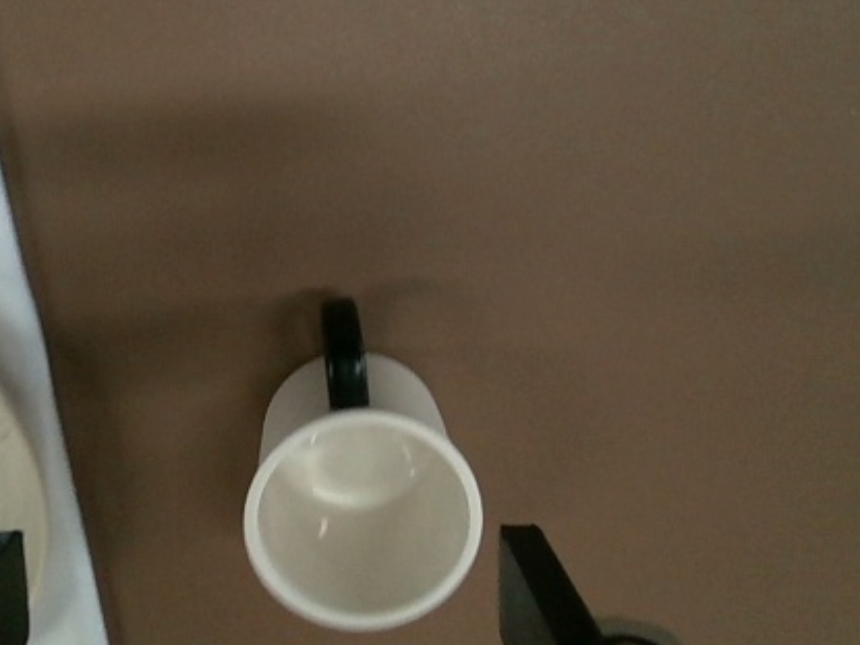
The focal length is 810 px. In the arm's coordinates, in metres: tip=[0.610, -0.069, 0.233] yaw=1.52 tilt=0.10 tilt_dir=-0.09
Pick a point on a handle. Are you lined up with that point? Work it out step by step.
Handle: pixel (340, 328)
Going straight down, the gripper lands at: (290, 274)
Offset right in the image: about 0.023 m
Offset up in the image: about -0.016 m
Image right, in the arm's axes = (cos(yaw), sin(yaw)) = (cos(1.52), sin(1.52)) = (0.051, 0.999)
Image up, in the arm's axes = (-sin(yaw), cos(yaw)) = (-0.999, 0.051)
Move = offset right * image right + offset up * image up = 0.023 * (0.051, 0.999) + (-0.016) * (-0.999, 0.051) = (0.017, 0.022) m
Target = tip + move = (0.610, -0.069) + (0.017, 0.022) = (0.627, -0.047) m
Distance to move = sqrt(0.017^2 + 0.022^2) = 0.028 m
Lined up (within 0.02 m)? 0.028 >= 0.02, so no
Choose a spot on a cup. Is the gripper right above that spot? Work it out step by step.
Cup: pixel (363, 500)
Going straight down, the gripper lands at: (290, 274)
Offset right in the image: about 0.035 m
Offset up in the image: about -0.114 m
Image right, in the arm's axes = (cos(yaw), sin(yaw)) = (cos(1.52), sin(1.52)) = (0.051, 0.999)
Image up, in the arm's axes = (-sin(yaw), cos(yaw)) = (-0.999, 0.051)
Move = offset right * image right + offset up * image up = 0.035 * (0.051, 0.999) + (-0.114) * (-0.999, 0.051) = (0.116, 0.029) m
Target = tip + move = (0.610, -0.069) + (0.116, 0.029) = (0.726, -0.040) m
Distance to move = sqrt(0.116^2 + 0.029^2) = 0.120 m
Lined up (within 0.02 m)? 0.120 >= 0.02, so no
